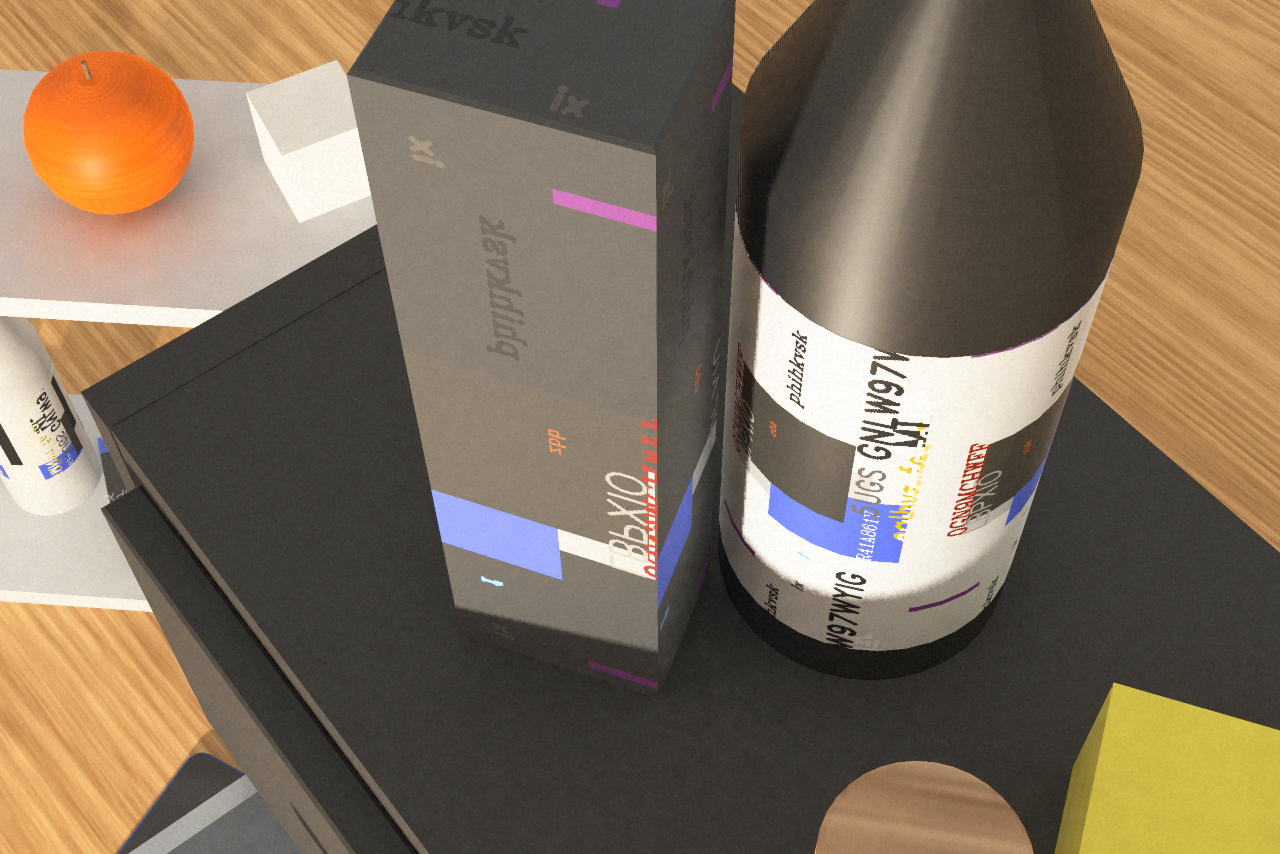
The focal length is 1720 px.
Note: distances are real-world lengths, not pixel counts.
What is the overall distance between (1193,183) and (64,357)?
839 millimetres

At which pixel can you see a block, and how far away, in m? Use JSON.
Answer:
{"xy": [311, 140], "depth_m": 0.829}

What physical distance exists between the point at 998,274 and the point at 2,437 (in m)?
0.893

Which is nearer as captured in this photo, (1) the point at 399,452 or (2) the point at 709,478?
(2) the point at 709,478

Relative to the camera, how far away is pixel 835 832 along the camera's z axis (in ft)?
0.989

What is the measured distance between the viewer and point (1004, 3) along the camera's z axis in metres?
0.259

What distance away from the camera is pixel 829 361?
306mm

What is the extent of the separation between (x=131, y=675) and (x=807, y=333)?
0.863m

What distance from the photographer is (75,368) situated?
121.2 cm

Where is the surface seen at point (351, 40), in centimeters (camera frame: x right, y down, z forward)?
(-23.4, -31.3, 139.8)

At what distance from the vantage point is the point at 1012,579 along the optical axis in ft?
1.356

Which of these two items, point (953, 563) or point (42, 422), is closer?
point (953, 563)

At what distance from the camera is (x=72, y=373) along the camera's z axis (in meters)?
1.210

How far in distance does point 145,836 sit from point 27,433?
0.254 m

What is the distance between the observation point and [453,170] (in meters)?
0.268

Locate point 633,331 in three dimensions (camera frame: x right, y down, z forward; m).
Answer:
(-0.001, -0.016, 0.285)

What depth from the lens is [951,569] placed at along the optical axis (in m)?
0.360

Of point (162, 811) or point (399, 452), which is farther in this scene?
point (162, 811)
